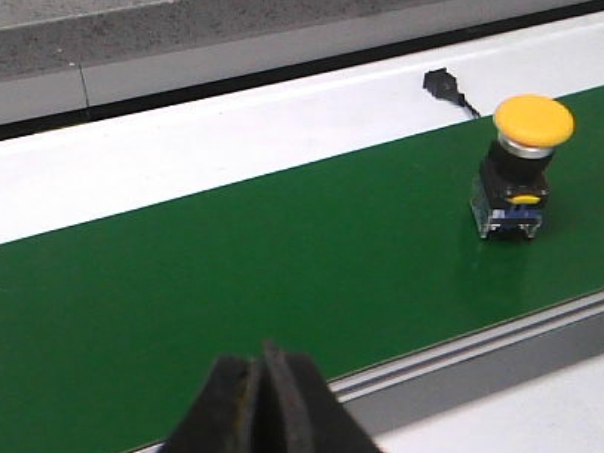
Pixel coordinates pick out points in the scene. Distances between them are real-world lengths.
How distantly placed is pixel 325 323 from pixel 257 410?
0.265 metres

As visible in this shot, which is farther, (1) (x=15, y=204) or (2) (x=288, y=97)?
(2) (x=288, y=97)

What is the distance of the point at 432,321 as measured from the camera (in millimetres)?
370

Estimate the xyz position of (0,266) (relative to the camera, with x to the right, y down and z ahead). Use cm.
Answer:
(-16.3, 2.2, 38.6)

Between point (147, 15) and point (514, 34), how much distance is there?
346 millimetres

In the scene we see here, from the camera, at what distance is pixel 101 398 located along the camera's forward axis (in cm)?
33.2

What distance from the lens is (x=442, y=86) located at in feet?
2.014

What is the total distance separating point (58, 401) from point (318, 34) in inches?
15.57

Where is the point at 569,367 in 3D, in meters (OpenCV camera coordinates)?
(0.155, 0.082, 0.437)

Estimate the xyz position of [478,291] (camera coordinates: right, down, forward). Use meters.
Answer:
(0.091, 0.034, 0.385)

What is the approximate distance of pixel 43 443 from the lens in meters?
0.316

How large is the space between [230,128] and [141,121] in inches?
2.88

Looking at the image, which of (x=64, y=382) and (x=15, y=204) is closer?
(x=64, y=382)

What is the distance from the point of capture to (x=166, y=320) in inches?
14.39

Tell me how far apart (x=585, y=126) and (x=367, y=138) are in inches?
6.35

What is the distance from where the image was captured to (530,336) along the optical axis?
388 mm

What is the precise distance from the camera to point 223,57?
595mm

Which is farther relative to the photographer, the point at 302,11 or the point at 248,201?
the point at 302,11

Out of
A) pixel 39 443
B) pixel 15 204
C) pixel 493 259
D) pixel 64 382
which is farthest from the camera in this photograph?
pixel 15 204

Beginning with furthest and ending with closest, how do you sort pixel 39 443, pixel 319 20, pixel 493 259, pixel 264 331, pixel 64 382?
pixel 319 20 → pixel 493 259 → pixel 264 331 → pixel 64 382 → pixel 39 443

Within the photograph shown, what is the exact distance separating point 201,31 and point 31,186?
0.174 meters

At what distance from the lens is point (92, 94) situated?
57.2 centimetres

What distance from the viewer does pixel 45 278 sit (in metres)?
0.381
